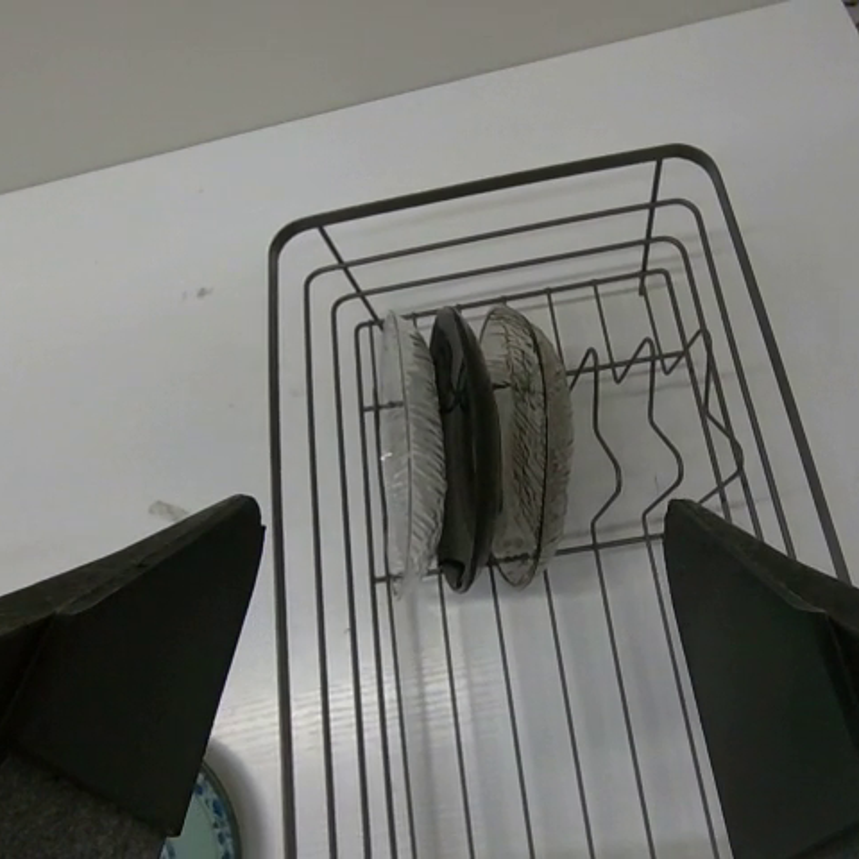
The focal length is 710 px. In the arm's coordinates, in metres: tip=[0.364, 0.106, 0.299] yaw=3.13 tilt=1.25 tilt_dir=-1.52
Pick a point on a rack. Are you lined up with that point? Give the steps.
Rack: pixel (489, 188)
Where the gripper would land if it went straight down: (562, 632)
Gap right in the picture ≈ -0.024 m
Gap up in the picture ≈ 0.226 m
Picture right, in the arm's axes = (cos(yaw), sin(yaw)) = (cos(3.13), sin(3.13)) = (-1.000, 0.012)
Picture up, in the arm's axes = (-sin(yaw), cos(yaw)) = (-0.012, -1.000)
Move = gap right * picture right + gap up * picture up = -0.024 * (-1.000, 0.012) + 0.226 * (-0.012, -1.000) = (0.021, -0.226) m
Target = tip + move = (0.364, 0.106) + (0.021, -0.226) = (0.385, -0.120) m
Distance to move = sqrt(0.021^2 + (-0.226)^2) = 0.227 m
Lined up (within 0.02 m)? 0.227 >= 0.02, so no
